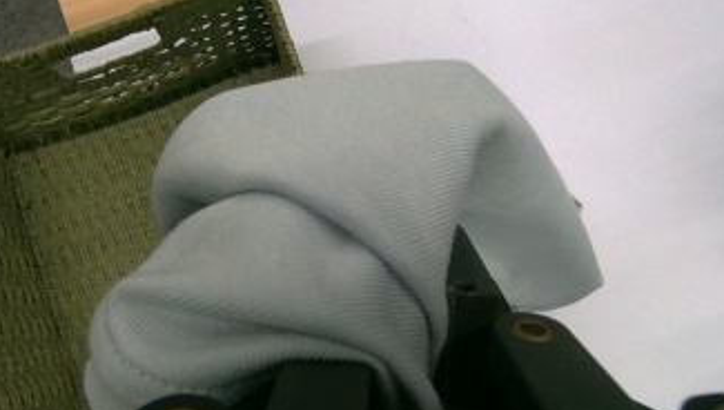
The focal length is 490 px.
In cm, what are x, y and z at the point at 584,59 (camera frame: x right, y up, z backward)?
(21.0, 13.8, -46.6)

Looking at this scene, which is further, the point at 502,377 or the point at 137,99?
the point at 137,99

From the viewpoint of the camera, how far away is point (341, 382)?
2.54 inches

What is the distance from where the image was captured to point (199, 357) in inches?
2.77

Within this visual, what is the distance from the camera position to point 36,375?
0.336 metres

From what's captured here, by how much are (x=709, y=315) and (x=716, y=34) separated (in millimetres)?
269

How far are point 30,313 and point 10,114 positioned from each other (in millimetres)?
154

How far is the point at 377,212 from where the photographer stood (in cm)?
7.3

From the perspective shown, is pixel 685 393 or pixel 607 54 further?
pixel 607 54

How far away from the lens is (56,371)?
1.182ft

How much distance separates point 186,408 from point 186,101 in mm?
407

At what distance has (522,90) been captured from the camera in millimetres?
456

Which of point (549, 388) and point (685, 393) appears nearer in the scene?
point (549, 388)

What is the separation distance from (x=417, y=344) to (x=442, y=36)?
0.429 metres

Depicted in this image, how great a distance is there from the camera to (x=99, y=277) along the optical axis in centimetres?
39.6

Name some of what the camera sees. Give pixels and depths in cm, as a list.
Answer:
- garment (326,261): 7.2 cm

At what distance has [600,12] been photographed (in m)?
0.475

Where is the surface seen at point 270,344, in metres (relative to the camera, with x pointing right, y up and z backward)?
(-0.013, -0.020, -0.070)
